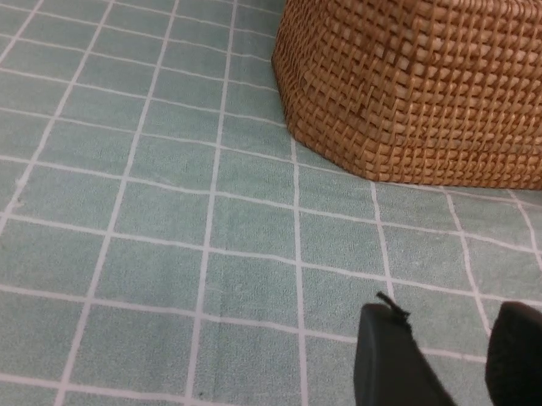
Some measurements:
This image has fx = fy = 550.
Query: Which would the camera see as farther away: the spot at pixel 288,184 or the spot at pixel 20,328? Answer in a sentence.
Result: The spot at pixel 288,184 sits farther back.
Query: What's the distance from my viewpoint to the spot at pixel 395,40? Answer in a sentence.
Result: Its depth is about 28.7 centimetres.
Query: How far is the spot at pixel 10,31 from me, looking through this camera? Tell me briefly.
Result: 36.2 centimetres.
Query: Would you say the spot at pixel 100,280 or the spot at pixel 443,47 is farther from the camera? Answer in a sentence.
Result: That's the spot at pixel 443,47.
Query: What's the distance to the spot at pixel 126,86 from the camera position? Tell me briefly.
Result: Depth: 35.0 centimetres.
